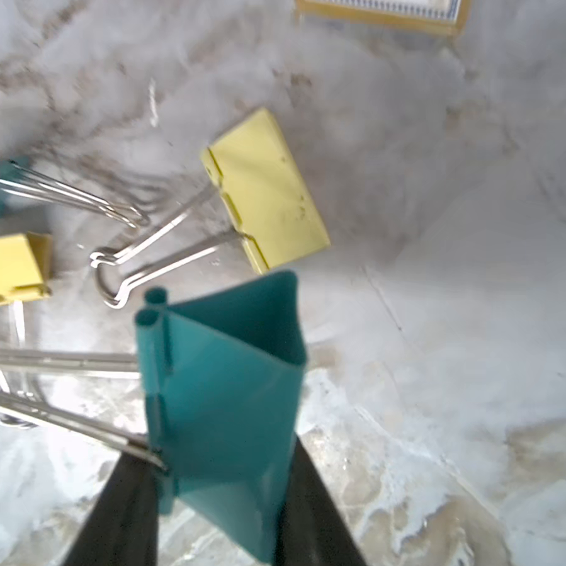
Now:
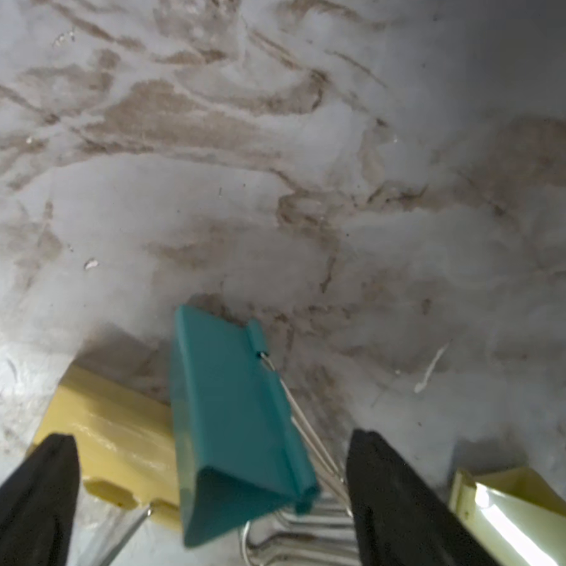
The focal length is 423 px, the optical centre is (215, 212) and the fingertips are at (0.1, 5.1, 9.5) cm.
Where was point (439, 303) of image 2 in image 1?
[129, 60]
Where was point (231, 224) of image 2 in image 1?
out of view
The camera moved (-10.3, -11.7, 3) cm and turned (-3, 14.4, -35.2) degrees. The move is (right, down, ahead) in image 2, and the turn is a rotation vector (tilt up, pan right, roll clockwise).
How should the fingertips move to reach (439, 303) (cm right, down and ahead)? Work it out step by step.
Same point in image 1: (129, 60)
Lens distortion: small
Corrected for the turn = (129, 60) rotated by (3, -14.4, 35.2) degrees = (137, -30)
Disparity in y = -30 - 303 = -333 px
Pixels from centre = -30 - 212 = -242 px
Depth = (focal length * move down - pixels from centre * move ahead) / disparity = (423 * (-11.7) - (-242) * 3) / (-333) = (-4949.1 - (-726)) / (-333) = -4223.1 / (-333) = 12.7 cm
Right of the camera: about 6.7 cm
Down from the camera: about 2.5 cm
Offset = (right, down, depth) - fingertips = (6.7, 2.5, 12.7) - (0.1, 5.1, 9.5) = (6.6, -2.6, 3.2) cm
If I closed now, would that point be between the fingertips? no
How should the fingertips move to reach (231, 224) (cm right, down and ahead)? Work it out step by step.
Same point in image 1: out of view, so can't triangulate
Depth by eye: about 12.4 cm
Right of the camera = (x - centre x) * depth / focal length = (231 - 215) * 12.4 / 423 = 0.5 cm
Down from the camera = (y - centre y) * depth / focal length = (224 - 212) * 12.4 / 423 = 0.4 cm
Offset = (right, down, depth) - fingertips = (0.5, 0.4, 12.4) - (0.1, 5.1, 9.5) = (0.4, -4.7, 2.9) cm
If I closed now, would that point be between the fingertips? no
